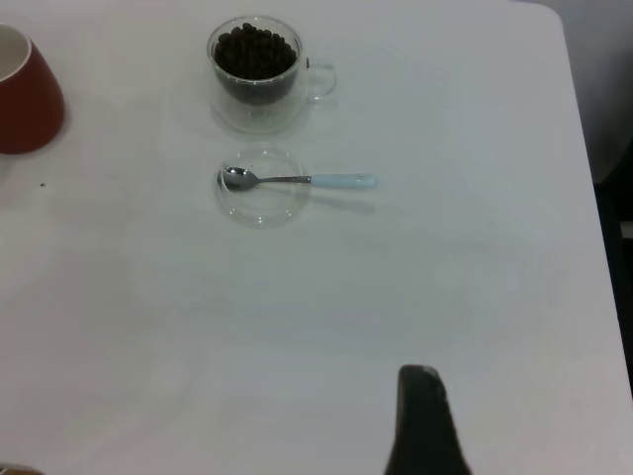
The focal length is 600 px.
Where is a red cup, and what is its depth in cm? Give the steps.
Location: (32, 99)
Opposite edges: (32, 42), (32, 150)
Size in the image = 150 - 42 = 108 px
Physical size ≈ 10.0 cm
Distance from the camera = focal length · physical size / size in the image = 600 · 10.0 / 108 = 55.6 cm
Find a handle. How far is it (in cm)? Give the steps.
Location: (346, 182)
Opposite edges: (311, 181), (377, 181)
Size in the image = 377 - 311 = 66 px
Physical size ≈ 6.2 cm
Distance from the camera = focal length · physical size / size in the image = 600 · 6.2 / 66 = 56.4 cm
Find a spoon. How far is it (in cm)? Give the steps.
Location: (238, 178)
Opposite edges: (224, 179), (376, 179)
Size in the image = 376 - 224 = 152 px
Physical size ≈ 14.1 cm
Distance from the camera = focal length · physical size / size in the image = 600 · 14.1 / 152 = 55.7 cm
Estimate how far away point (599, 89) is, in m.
0.938
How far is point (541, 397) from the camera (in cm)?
47.2
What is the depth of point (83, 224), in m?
0.529
